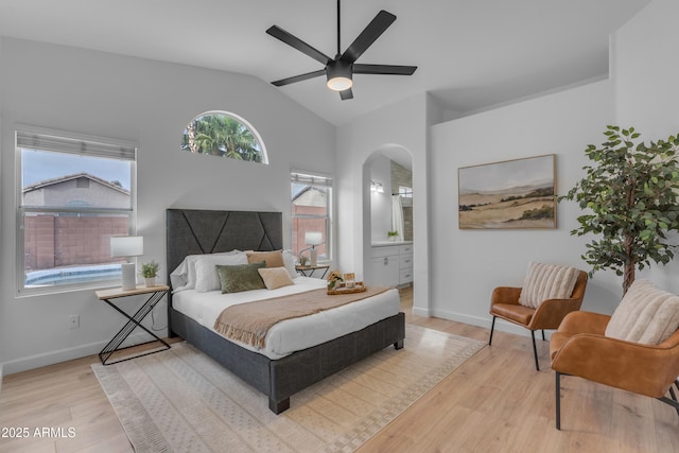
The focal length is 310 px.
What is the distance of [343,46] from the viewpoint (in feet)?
11.3

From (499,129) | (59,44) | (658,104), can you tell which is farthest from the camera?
(499,129)

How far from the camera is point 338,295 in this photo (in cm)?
314

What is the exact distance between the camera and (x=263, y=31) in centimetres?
332

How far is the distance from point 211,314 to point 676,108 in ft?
13.5

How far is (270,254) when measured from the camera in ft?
13.4

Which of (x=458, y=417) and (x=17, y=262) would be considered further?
(x=17, y=262)

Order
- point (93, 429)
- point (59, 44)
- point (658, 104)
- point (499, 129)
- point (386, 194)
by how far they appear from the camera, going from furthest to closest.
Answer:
1. point (386, 194)
2. point (499, 129)
3. point (59, 44)
4. point (658, 104)
5. point (93, 429)

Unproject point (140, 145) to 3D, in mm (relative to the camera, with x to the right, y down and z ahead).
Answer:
(-2249, -912, 3543)

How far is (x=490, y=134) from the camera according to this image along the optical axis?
395 cm

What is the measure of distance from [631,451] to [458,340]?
1773mm

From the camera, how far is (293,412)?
2.25m

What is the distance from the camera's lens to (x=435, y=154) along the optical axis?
4465mm

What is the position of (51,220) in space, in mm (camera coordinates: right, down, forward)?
(-2839, -63, 3088)

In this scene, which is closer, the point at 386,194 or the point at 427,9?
the point at 427,9

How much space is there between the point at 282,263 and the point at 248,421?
2.16 metres

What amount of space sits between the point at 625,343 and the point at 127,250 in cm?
398

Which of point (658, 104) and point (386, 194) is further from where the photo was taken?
point (386, 194)

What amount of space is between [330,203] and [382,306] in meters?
2.95

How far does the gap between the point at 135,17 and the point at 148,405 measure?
331 cm

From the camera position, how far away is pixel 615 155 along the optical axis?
99.1 inches

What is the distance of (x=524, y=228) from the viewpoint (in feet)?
12.1

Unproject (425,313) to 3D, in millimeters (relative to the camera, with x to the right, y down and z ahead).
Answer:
(1243, 1250, 4504)
